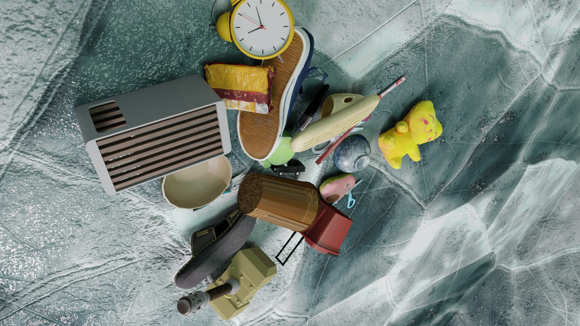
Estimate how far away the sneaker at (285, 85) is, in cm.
87.0
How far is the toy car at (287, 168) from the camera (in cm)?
102.1
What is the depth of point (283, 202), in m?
0.95
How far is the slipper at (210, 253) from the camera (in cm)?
102.5
